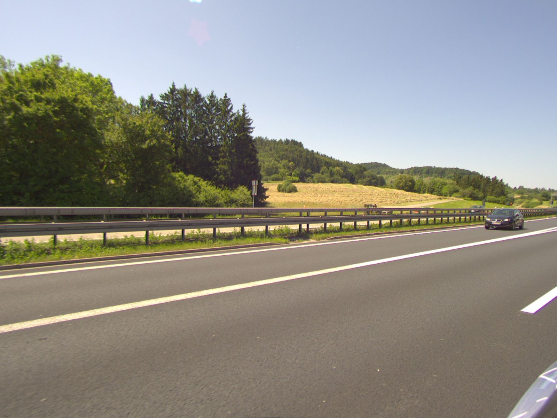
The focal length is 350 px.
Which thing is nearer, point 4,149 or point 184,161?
point 4,149

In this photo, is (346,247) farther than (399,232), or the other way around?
(399,232)

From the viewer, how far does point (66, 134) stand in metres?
24.3

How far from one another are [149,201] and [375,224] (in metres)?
17.6

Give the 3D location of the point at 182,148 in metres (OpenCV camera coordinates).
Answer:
(-15.66, -9.44, 56.22)

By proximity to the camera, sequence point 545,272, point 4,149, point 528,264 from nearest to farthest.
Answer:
point 545,272 < point 528,264 < point 4,149

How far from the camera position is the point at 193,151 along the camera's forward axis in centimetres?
5679

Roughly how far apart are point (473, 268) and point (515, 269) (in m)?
0.95

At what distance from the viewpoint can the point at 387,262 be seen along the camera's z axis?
29.9 ft

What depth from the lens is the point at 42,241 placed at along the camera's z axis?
34.4 ft

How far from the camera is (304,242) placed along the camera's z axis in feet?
45.1

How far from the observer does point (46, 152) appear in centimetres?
2360

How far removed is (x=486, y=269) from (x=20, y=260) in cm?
1134

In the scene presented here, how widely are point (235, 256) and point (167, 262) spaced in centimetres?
199

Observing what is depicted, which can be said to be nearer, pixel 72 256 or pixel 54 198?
pixel 72 256

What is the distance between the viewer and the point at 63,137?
24205 millimetres

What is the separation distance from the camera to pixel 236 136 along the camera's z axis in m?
58.8

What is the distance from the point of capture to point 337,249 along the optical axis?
38.9 ft

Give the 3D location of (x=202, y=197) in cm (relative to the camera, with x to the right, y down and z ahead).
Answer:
(-684, -99, 3087)

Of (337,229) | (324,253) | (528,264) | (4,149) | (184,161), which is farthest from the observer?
(184,161)

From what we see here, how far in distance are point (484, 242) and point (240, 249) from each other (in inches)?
400

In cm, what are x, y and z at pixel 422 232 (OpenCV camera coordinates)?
(799, 126, 1936)

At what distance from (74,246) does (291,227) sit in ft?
31.6
